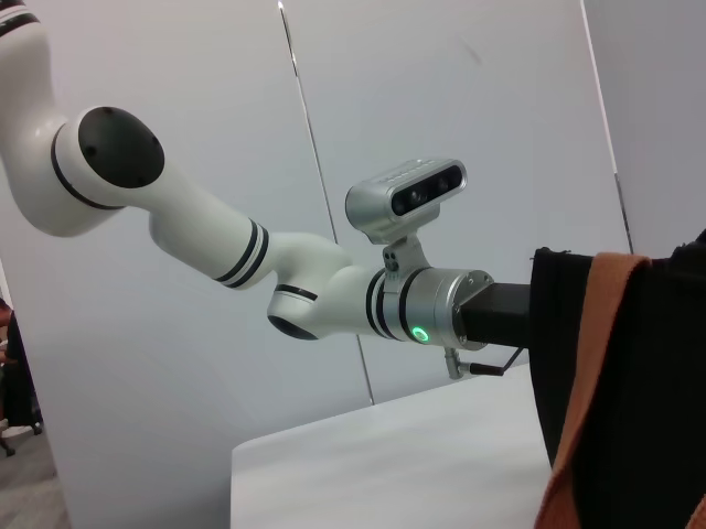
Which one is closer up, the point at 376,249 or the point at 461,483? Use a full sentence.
Between the point at 376,249 and the point at 461,483, the one closer to the camera is the point at 461,483.
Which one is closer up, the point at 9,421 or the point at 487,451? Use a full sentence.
Between the point at 9,421 and the point at 487,451, the one closer to the camera is the point at 487,451.
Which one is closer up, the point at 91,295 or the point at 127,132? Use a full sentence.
Between the point at 91,295 and the point at 127,132, the one closer to the camera is the point at 127,132.
